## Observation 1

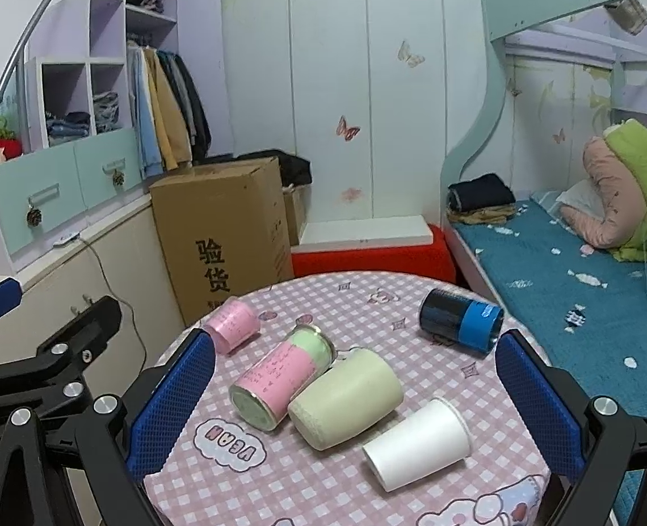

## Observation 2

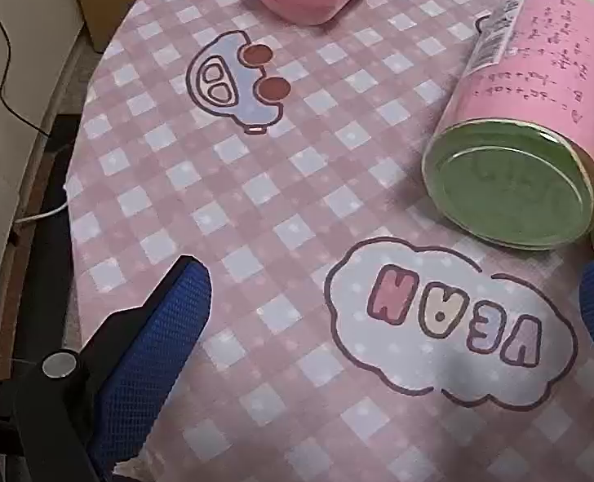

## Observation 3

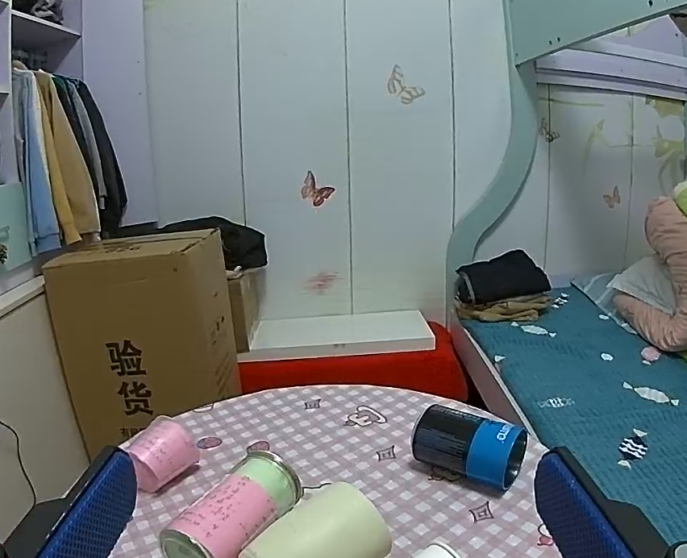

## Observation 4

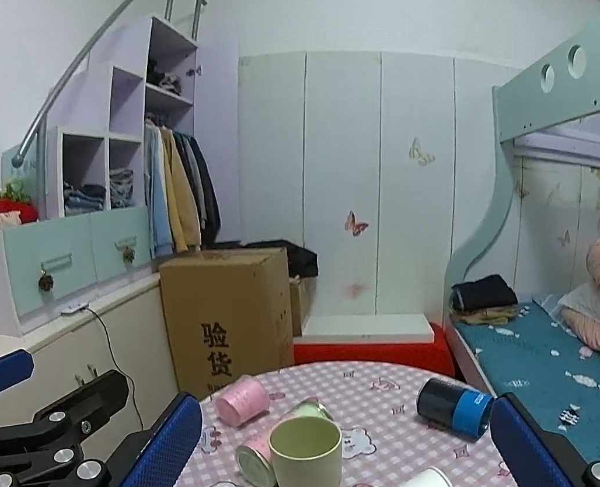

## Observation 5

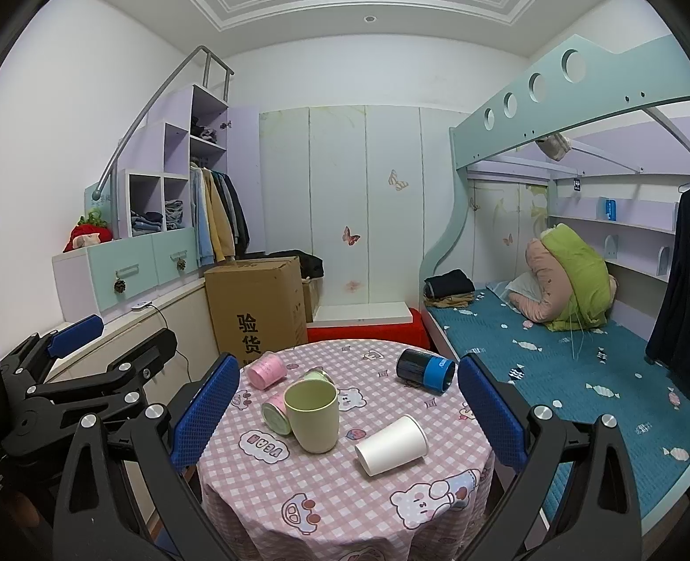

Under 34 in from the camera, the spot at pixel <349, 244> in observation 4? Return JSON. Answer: {"estimate": false}
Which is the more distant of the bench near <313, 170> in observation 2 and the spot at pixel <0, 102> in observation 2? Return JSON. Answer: {"estimate": "spot at pixel <0, 102> in observation 2"}
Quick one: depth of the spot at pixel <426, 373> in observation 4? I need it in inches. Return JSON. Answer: {"estimate_in": 25.7}
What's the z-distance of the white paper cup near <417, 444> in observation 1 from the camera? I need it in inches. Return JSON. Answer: {"estimate_in": 10.9}
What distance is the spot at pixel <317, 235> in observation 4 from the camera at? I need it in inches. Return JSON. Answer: {"estimate_in": 76.7}
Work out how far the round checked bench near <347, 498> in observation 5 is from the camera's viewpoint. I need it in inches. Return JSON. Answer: {"estimate_in": 11.0}
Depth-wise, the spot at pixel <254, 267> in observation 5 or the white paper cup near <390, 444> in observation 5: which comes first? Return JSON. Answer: {"estimate": "white paper cup near <390, 444> in observation 5"}
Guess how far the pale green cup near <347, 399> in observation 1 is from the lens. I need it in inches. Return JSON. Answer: {"estimate_in": 13.2}
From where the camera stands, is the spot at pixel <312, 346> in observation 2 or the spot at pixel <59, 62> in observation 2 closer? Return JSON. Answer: {"estimate": "spot at pixel <312, 346> in observation 2"}
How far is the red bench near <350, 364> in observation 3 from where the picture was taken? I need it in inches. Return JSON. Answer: {"estimate_in": 63.4}
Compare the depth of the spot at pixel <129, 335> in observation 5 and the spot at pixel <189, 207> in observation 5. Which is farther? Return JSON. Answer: {"estimate": "spot at pixel <189, 207> in observation 5"}
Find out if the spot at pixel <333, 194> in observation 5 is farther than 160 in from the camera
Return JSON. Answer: {"estimate": false}
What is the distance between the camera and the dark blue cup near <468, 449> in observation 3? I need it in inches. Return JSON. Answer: {"estimate_in": 18.4}
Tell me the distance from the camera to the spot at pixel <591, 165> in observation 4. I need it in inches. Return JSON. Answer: {"estimate_in": 62.2}
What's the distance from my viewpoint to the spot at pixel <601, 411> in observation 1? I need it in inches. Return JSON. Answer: {"estimate_in": 2.3}
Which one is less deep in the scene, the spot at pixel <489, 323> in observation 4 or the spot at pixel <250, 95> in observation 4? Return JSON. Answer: {"estimate": "spot at pixel <489, 323> in observation 4"}
